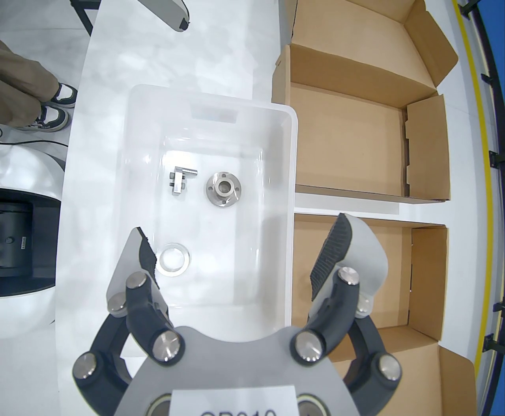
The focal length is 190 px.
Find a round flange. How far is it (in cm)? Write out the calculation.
Location: (223, 189)
Edge pixels: (223, 171), (223, 207)
Size in the image = 207 − 171 = 36 px
Physical size ≈ 5.7 cm
Depth = focal length × physical size ÷ size in the image = 190 × 5.7 ÷ 36 = 30.1 cm
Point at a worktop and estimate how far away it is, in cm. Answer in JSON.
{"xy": [221, 58], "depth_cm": 32.2}
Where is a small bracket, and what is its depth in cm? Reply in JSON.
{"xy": [182, 177], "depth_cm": 28.8}
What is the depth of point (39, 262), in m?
0.49
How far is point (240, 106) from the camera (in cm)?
23.4
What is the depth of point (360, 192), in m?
0.30
